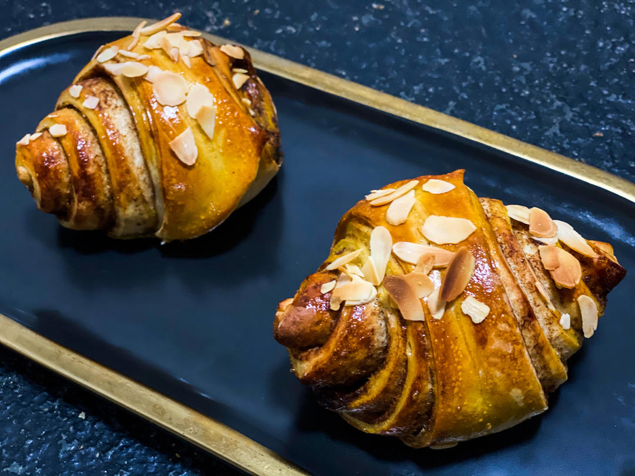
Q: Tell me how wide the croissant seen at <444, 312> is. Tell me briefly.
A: The width of the croissant seen at <444, 312> is 8.0 cm.
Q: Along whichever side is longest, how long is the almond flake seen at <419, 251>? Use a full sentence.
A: The estimated length of the almond flake seen at <419, 251> is 1.8 cm.
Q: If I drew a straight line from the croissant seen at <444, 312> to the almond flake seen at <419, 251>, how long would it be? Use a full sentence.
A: The straight-line distance between the croissant seen at <444, 312> and the almond flake seen at <419, 251> is 2.1 cm.
